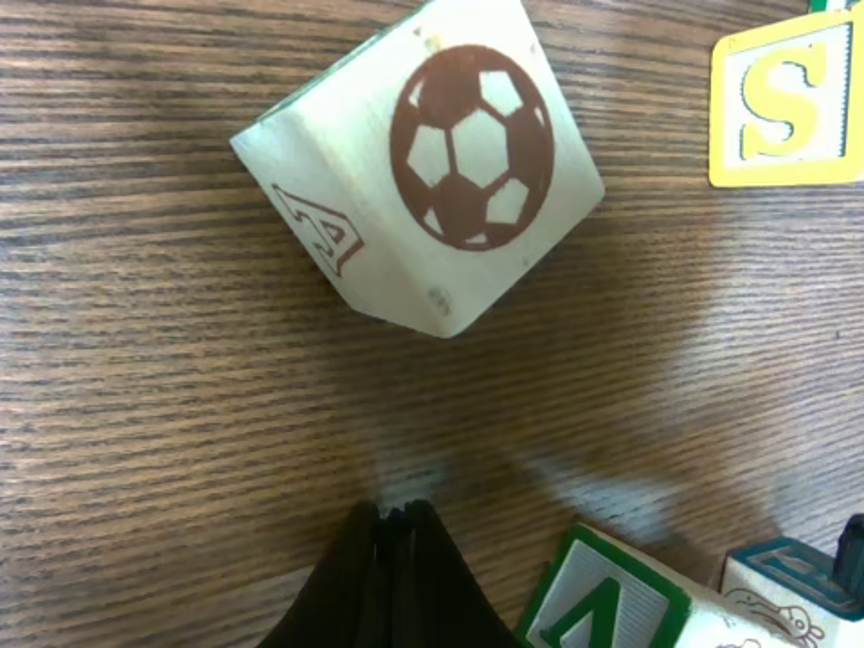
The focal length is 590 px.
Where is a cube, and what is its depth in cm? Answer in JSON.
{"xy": [420, 162], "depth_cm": 6.0}
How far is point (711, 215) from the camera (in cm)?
12.9
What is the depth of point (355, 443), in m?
0.10
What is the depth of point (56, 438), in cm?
7.7
